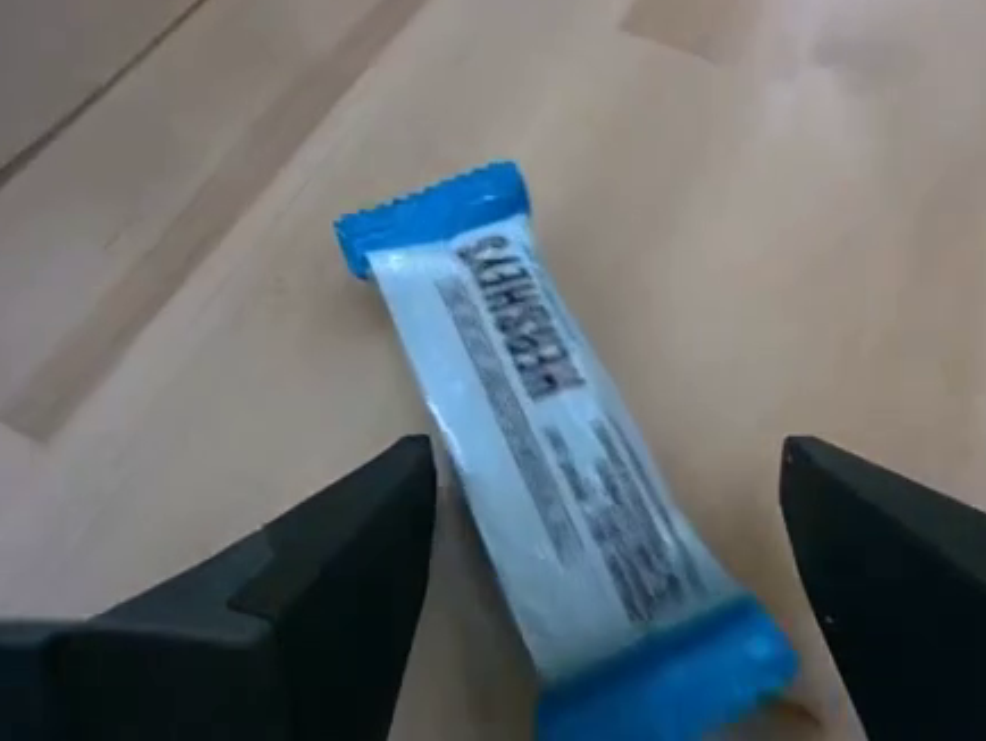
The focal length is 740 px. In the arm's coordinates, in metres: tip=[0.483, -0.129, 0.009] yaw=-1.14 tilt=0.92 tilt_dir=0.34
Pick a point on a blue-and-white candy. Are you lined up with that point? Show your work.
Blue-and-white candy: at (544, 446)
Spot straight below the gripper: (612, 467)
Error right in the picture: about -0.011 m
Error up in the picture: about 0.000 m
Picture right, in the arm's axes = (cos(yaw), sin(yaw)) = (cos(-1.14), sin(-1.14)) = (0.418, -0.909)
Picture up, in the arm's axes = (-sin(yaw), cos(yaw)) = (0.909, 0.418)
Move = error right * picture right + error up * picture up = -0.011 * (0.418, -0.909) + 0.000 * (0.909, 0.418) = (-0.005, 0.010) m
Goal = tip + move = (0.483, -0.129) + (-0.005, 0.010) = (0.478, -0.119) m
Length of the move = sqrt((-0.005)^2 + 0.010^2) = 0.011 m
Lined up (within 0.02 m)? 0.011 < 0.02, so yes
